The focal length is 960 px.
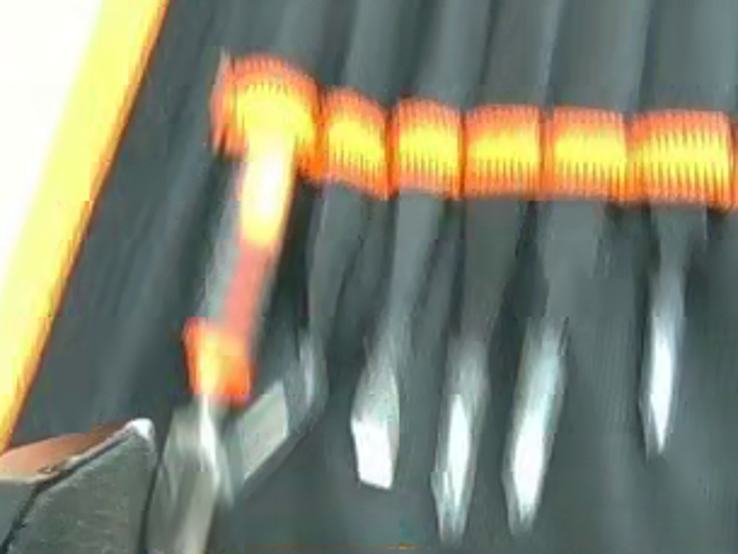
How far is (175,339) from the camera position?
157 mm

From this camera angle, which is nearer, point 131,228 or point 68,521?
point 68,521

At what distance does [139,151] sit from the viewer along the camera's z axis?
0.551 feet

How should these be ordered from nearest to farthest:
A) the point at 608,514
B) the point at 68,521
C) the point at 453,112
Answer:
the point at 68,521, the point at 608,514, the point at 453,112

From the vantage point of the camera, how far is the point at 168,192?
0.17 meters

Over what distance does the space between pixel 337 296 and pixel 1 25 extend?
0.12 m

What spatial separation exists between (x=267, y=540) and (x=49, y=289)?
0.183 ft

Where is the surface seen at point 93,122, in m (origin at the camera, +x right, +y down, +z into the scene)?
(-0.048, -0.027, 0.169)

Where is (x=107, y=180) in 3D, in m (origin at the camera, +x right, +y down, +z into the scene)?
(-0.045, -0.016, 0.166)

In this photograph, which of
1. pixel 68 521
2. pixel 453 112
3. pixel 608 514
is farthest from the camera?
pixel 453 112

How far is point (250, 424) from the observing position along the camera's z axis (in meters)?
0.15

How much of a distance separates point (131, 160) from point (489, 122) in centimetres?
6.3

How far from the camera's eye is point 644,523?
0.452ft

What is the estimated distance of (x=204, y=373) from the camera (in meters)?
0.15

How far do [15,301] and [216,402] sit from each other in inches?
1.79

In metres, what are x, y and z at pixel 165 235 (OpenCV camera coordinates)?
(-0.034, -0.007, 0.162)

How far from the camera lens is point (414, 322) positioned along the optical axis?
15.8 cm

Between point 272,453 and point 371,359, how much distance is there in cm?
2.2

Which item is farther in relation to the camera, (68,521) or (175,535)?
(175,535)

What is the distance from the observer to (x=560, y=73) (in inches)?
6.80

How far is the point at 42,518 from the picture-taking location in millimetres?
76

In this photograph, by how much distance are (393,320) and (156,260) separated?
4.1 centimetres
